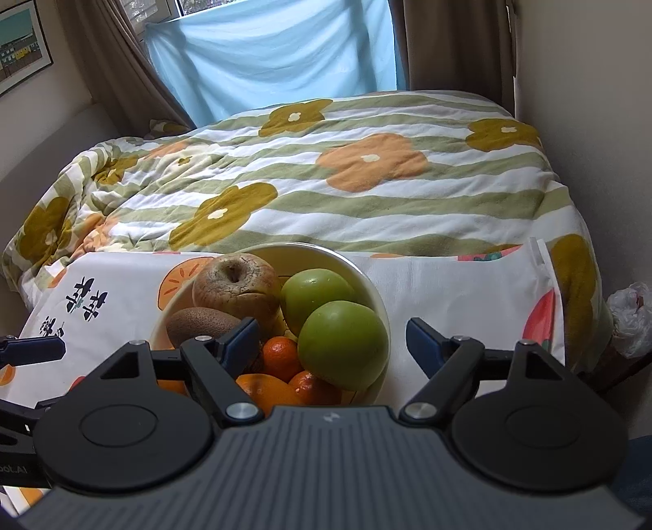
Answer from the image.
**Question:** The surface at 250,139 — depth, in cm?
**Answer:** Its depth is about 105.3 centimeters.

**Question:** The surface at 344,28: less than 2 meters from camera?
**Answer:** yes

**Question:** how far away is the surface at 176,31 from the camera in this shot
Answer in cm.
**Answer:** It's roughly 115.2 centimeters from the lens.

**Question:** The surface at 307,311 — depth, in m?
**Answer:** I'd estimate 0.202 meters.

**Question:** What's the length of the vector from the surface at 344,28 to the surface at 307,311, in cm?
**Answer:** Best guess: 143.6 centimeters.

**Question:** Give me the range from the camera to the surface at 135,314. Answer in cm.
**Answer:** Somewhere near 30.2 centimeters.

